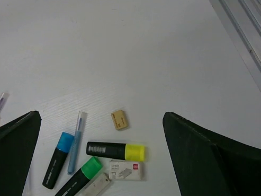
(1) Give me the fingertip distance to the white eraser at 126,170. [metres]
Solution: The gap from the gripper tips to the white eraser at 126,170 is around 0.234 metres.
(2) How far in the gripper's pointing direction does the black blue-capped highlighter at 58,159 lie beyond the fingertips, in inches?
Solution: The along-axis distance from the fingertips to the black blue-capped highlighter at 58,159 works out to 2.7 inches.
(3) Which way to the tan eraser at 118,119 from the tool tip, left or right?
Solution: Relative to the end effector, the tan eraser at 118,119 falls on the right.
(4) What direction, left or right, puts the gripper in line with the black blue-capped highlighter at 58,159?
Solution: To grasp the black blue-capped highlighter at 58,159, the jaws have to slide left.
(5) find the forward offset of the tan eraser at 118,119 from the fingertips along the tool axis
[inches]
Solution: Only counting the approach direction, the tan eraser at 118,119 is forward of the fingertip plane by 4.8 inches.
